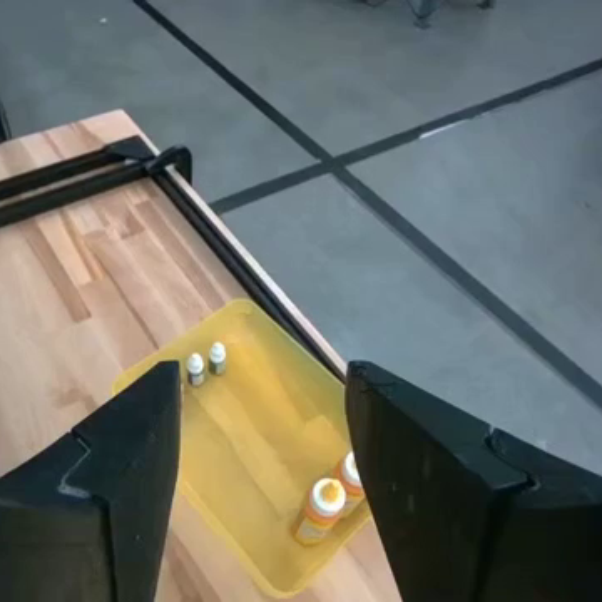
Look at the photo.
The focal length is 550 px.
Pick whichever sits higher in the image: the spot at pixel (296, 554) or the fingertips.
the fingertips
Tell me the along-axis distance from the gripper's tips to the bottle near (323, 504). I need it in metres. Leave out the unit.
0.26
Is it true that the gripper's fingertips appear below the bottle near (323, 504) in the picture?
no
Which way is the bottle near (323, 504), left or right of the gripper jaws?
right
